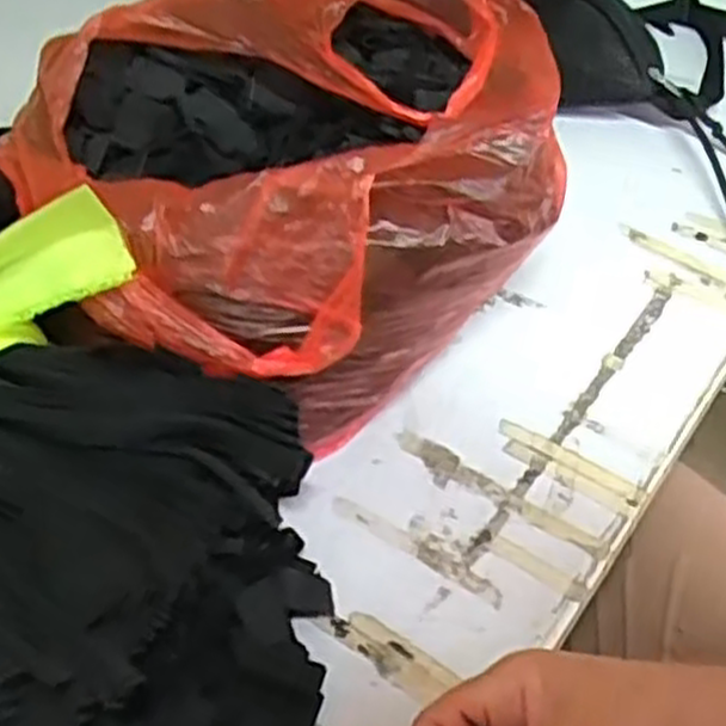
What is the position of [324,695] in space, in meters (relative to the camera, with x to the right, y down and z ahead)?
(-0.017, 0.147, 0.425)

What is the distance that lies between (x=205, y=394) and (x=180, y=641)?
4.18 inches

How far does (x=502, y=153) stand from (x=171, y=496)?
0.721ft

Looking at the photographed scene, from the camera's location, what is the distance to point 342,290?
41.2 cm

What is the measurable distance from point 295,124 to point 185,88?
0.063 metres

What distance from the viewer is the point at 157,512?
40.8 cm

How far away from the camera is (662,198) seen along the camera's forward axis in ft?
1.943

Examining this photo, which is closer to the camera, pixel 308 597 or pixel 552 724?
pixel 552 724

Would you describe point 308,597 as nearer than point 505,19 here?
Yes

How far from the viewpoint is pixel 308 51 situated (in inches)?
19.20

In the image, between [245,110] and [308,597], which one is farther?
[245,110]

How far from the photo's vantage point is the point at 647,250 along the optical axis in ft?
1.856

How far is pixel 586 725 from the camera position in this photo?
312mm

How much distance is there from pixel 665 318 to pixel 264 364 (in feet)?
0.819

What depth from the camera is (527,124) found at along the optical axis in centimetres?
44.5

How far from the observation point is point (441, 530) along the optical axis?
0.468 m

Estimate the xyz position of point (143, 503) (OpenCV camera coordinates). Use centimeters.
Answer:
(-9.3, 5.9, 41.0)

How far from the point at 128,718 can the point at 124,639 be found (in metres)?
0.046

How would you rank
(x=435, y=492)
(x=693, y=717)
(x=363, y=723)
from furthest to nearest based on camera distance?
(x=435, y=492) → (x=363, y=723) → (x=693, y=717)

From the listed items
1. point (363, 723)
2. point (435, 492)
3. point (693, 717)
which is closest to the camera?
point (693, 717)

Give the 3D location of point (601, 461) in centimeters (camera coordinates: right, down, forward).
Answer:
(12.5, 5.2, 48.3)

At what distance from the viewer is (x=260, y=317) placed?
1.413ft

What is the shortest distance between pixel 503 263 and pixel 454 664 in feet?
0.630
